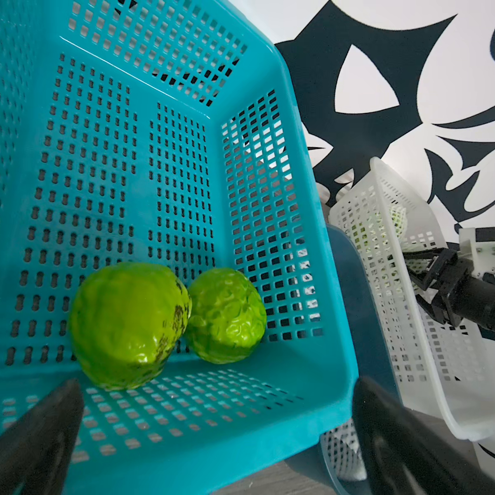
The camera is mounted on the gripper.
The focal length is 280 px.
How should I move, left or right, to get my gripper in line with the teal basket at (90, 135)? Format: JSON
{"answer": "left"}
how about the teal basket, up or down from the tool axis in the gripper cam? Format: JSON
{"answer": "up"}
